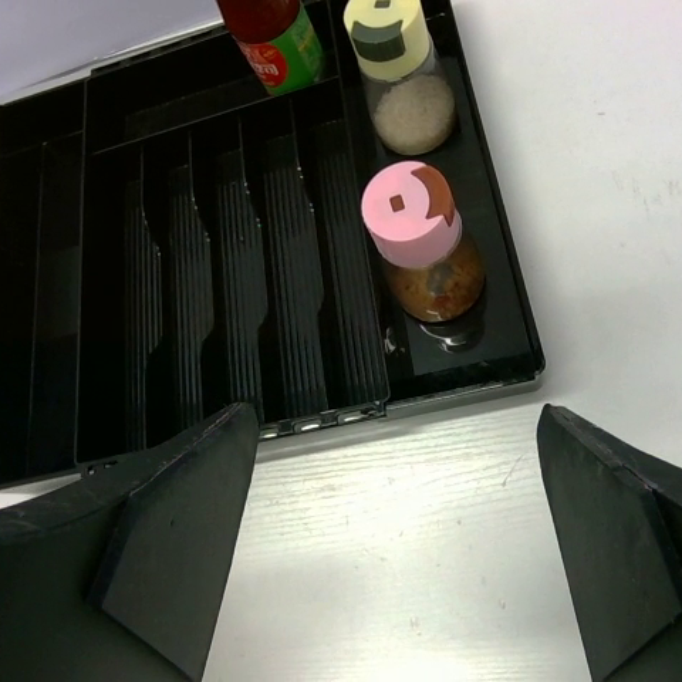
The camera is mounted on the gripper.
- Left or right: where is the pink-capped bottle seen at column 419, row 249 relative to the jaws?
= right
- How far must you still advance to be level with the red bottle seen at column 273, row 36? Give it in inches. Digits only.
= 12.3
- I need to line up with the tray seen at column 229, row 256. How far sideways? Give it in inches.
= left 5.0
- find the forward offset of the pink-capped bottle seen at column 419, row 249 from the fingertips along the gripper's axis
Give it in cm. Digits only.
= 14.3
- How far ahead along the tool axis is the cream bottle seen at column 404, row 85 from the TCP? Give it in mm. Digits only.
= 273
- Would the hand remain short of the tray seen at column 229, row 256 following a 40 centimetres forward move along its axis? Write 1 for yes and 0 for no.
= 0
